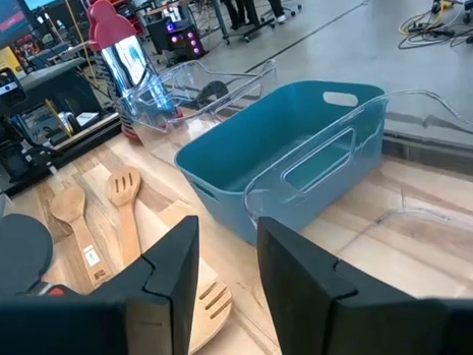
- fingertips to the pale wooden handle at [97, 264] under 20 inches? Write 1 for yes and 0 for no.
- 1
